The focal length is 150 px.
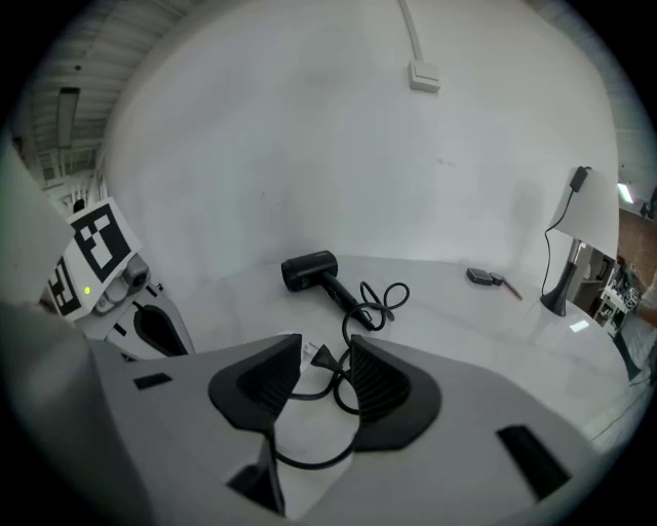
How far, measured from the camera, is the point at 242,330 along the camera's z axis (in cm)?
23.2

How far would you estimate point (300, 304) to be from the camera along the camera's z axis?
11.69 inches

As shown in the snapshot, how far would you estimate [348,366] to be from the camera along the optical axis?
6.97 inches

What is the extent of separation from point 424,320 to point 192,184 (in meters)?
0.952

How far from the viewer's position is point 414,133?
334 millimetres

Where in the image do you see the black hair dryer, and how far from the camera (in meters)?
(308, 271), 0.316 meters

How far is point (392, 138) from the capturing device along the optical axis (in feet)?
1.160

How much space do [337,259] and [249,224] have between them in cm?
35.7

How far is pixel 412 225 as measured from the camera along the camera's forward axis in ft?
1.444

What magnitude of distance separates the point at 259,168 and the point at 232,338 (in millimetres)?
509

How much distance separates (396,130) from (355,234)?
33.7 cm

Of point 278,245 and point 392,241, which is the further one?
point 278,245

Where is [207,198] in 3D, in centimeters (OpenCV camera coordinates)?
(-51.6, -26.6, 53.8)

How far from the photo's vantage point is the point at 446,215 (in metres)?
0.404

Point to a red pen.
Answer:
(511, 289)

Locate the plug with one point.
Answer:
(322,357)

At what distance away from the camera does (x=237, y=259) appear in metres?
0.625

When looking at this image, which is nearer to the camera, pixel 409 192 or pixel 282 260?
pixel 409 192

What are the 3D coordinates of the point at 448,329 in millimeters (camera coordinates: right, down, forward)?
(206, 118, 217)

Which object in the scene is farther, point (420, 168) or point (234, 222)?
point (234, 222)
